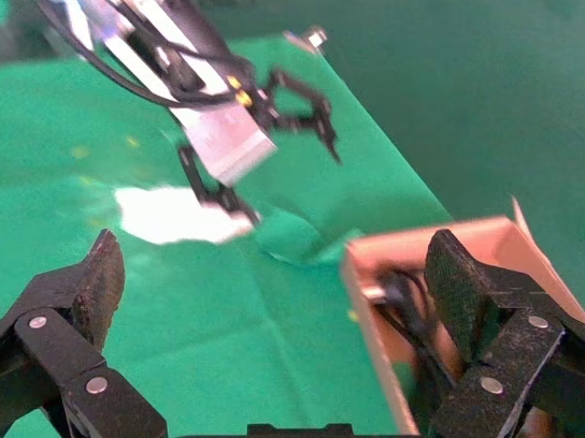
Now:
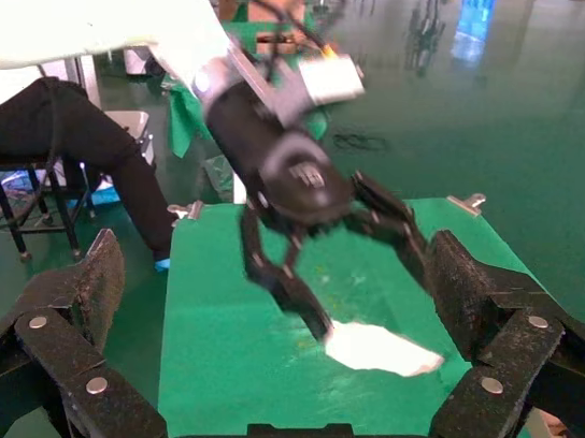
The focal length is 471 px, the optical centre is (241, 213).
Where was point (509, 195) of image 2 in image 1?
[374, 47]
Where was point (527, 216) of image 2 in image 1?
[390, 66]
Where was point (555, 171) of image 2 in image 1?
[418, 18]
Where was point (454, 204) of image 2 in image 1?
[290, 42]
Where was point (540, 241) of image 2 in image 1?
[401, 90]
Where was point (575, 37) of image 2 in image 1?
out of view
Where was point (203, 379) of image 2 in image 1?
out of view
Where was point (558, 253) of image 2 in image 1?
[417, 101]
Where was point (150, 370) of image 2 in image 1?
hidden
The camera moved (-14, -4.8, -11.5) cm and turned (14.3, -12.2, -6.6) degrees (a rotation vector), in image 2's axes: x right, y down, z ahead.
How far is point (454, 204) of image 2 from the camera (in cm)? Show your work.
Same point in image 1: (290, 42)
Lens distortion: small
Without the rotation = (290, 42) rotated by (-14.3, 12.2, 6.6) degrees = (403, 174)
Disparity in x = 403 - 454 = -51 px
Pixels from centre = 403 - 241 = 162 px
Depth = (focal length * move right - pixels from centre * move ahead) / disparity = (471 * (-14) - 162 * (-11.5)) / (-51) = (-6594 - (-1863)) / (-51) = -4731 / (-51) = 92.8 cm
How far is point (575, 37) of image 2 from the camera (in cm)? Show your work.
Same point in image 1: out of view, so can't triangulate
Depth by eye: about 410.5 cm
